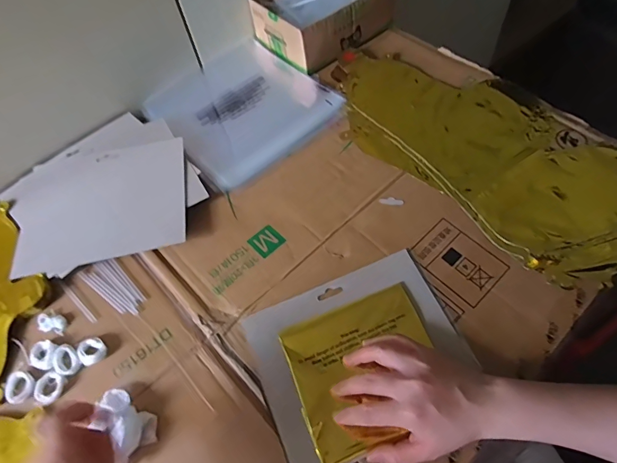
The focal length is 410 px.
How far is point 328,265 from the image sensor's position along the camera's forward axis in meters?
0.45

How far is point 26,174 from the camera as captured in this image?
1.803 feet

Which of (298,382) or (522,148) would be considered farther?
(522,148)

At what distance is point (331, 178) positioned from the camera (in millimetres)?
514

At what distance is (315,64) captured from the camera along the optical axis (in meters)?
0.61

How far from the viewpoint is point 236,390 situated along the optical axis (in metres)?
0.39

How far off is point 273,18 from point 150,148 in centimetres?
25.3

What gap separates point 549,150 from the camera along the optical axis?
1.678 feet

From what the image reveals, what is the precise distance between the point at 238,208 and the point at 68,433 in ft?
0.96

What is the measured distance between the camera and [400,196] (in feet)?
1.61

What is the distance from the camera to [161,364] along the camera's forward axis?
1.349ft

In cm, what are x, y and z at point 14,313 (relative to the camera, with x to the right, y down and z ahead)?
(-31.1, 8.7, 44.6)

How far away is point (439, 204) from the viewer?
479 mm

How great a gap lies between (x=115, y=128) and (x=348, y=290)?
396 mm

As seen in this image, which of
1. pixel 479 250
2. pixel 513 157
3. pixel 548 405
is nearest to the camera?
pixel 548 405

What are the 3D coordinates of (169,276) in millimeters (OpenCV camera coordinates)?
(-154, 51, 463)

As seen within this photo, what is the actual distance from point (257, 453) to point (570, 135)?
529mm

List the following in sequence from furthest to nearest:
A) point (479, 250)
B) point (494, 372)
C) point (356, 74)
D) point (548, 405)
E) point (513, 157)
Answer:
point (356, 74) → point (513, 157) → point (479, 250) → point (494, 372) → point (548, 405)

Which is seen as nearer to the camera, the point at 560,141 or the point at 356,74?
the point at 560,141

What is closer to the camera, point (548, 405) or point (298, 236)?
point (548, 405)

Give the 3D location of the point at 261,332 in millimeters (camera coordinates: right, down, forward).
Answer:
(-47, 103, 414)

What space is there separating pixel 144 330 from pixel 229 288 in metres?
0.10

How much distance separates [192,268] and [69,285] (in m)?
0.14
